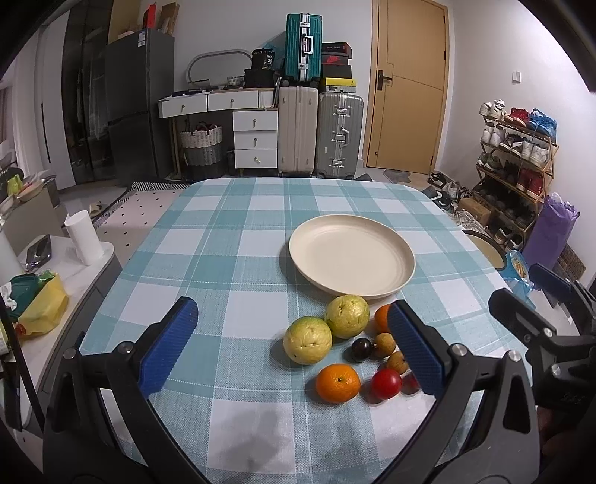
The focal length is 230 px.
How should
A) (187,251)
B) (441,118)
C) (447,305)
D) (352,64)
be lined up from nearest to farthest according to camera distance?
1. (447,305)
2. (187,251)
3. (352,64)
4. (441,118)

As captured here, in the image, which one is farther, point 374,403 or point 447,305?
point 447,305

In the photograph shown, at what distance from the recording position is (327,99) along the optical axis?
1.480 m

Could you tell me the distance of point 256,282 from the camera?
1.006 ft

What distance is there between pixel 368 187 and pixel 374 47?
199.5 centimetres

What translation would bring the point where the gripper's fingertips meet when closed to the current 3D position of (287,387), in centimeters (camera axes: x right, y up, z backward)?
(-0.4, -11.5, -5.7)

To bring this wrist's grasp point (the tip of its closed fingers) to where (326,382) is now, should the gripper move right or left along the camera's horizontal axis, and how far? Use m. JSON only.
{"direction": "right", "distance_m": 0.030}

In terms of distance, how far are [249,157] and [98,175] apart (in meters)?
1.719

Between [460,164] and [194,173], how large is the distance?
2.588m

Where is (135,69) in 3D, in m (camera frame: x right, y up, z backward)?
(-1.263, 1.322, -1.152)

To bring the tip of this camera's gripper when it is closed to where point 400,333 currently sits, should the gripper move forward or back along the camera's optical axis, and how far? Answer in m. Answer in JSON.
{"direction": "back", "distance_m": 0.041}

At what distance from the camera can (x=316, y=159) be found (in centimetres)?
176.1

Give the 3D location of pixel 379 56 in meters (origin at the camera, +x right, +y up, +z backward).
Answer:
(0.838, 1.713, -1.616)

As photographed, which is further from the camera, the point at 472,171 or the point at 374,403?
the point at 472,171

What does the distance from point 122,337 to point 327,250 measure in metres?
0.329

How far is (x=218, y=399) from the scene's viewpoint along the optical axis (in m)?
0.169

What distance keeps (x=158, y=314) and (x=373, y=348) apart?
259 millimetres

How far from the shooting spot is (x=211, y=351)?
215mm

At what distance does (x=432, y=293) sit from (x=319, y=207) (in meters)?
0.296

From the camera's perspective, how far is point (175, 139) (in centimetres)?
166.8

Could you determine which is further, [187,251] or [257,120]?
[257,120]

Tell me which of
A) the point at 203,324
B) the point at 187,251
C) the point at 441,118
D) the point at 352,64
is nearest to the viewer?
the point at 203,324

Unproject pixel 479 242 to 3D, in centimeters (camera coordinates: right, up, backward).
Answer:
(76.5, -3.9, -70.8)

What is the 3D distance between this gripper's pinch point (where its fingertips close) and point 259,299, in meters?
0.165

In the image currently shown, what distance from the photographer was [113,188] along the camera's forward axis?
1703 millimetres

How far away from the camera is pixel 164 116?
56.76 inches

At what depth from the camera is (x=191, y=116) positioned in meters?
1.818
